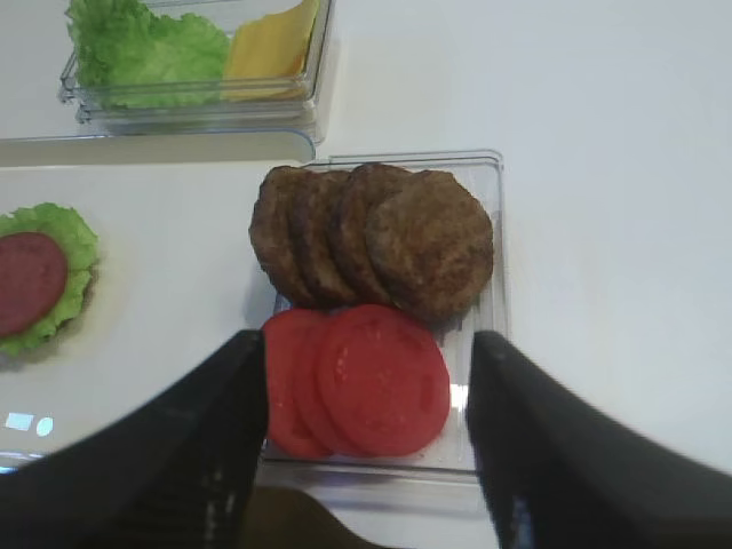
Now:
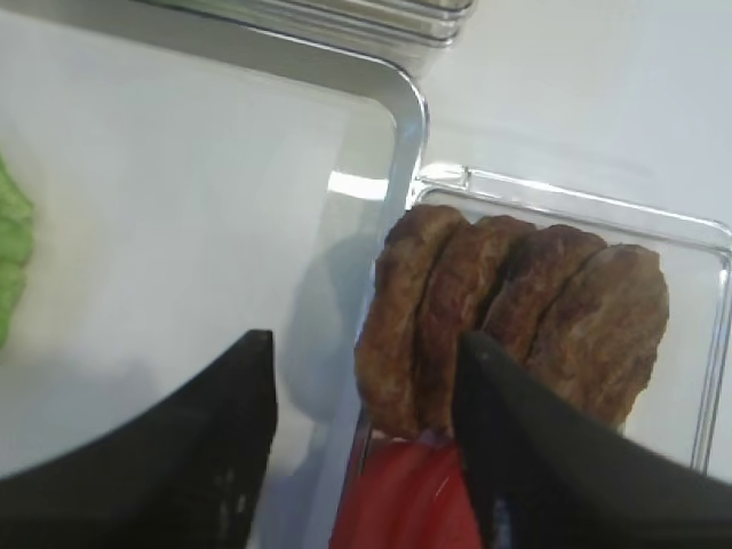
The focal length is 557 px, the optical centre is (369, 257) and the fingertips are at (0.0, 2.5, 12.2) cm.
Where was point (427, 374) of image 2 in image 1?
[296, 243]
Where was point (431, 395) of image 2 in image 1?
[301, 254]
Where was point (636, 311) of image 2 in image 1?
[450, 211]
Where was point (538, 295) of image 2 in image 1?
[360, 192]
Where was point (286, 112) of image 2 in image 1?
[240, 177]
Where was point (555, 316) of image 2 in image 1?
[375, 203]
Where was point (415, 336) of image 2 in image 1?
[288, 225]
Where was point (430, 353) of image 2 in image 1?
[298, 232]
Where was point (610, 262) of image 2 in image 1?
[411, 176]
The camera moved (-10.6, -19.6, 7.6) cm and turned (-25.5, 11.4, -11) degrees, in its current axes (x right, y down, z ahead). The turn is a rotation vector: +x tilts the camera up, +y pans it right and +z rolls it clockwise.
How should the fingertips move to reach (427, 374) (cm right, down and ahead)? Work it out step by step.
In image 1: (296, 243)
Lens distortion: small
With the camera's turn undone = (296, 243) rotated by (25.5, -11.4, 11) degrees = (192, -63)
Parallax in y = -63 − 374 = -437 px
Pixels from centre = -63 − 257 = -320 px
Depth = (focal length × move down − pixels from centre × move ahead) ÷ parallax = (557 × (-19.6) − (-320) × 7.6) ÷ (-437) = (-10917.2 − (-2432)) ÷ (-437) = -8485.2 ÷ (-437) = 19.4 cm
Right of the camera = (x − centre x) × depth ÷ focal length = (427 − 369) × 19.4 ÷ 557 = 2.0 cm
Down from the camera = (y − centre y) × depth ÷ focal length = (374 − 257) × 19.4 ÷ 557 = 4.1 cm
From the fingertips = (right, down, depth) − fingertips = (2.0, 4.1, 19.4) − (0.0, 2.5, 12.2) = (2.0, 1.6, 7.2) cm
If I closed now, would that point be between the fingertips? no
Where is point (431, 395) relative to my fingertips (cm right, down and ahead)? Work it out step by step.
In image 1: (301, 254)
Lens distortion: small
With the camera's turn undone = (301, 254) rotated by (25.5, -11.4, 11) degrees = (196, -47)
Parallax in y = -47 − 395 = -442 px
Pixels from centre = -47 − 257 = -304 px
Depth = (focal length × move down − pixels from centre × move ahead) ÷ parallax = (557 × (-19.6) − (-304) × 7.6) ÷ (-442) = (-10917.2 − (-2310.4)) ÷ (-442) = -8606.8 ÷ (-442) = 19.5 cm
Right of the camera = (x − centre x) × depth ÷ focal length = (431 − 369) × 19.5 ÷ 557 = 2.2 cm
Down from the camera = (y − centre y) × depth ÷ focal length = (395 − 257) × 19.5 ÷ 557 = 4.8 cm
From the fingertips = (right, down, depth) − fingertips = (2.2, 4.8, 19.5) − (0.0, 2.5, 12.2) = (2.2, 2.3, 7.3) cm
If I closed now, would that point be between the fingertips? no
